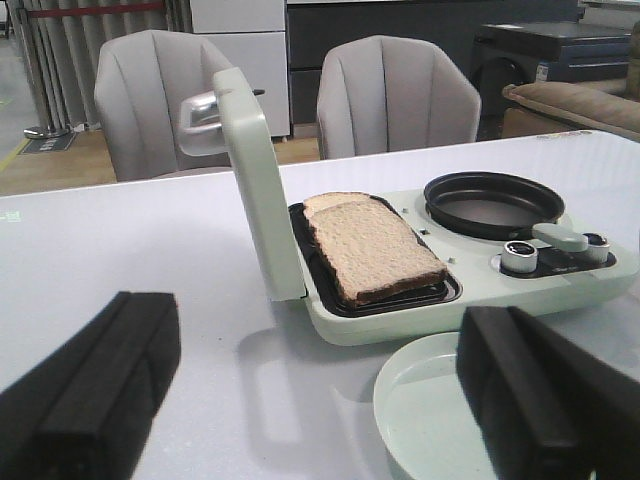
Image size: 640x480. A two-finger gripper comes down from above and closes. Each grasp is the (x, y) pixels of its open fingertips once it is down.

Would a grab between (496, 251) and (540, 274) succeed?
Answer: Yes

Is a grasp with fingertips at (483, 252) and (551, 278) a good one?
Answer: Yes

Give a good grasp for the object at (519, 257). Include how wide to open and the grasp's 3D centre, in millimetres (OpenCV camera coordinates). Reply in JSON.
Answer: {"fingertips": [[490, 257], [547, 268]], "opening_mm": 54, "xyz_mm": [200, 46, 499]}

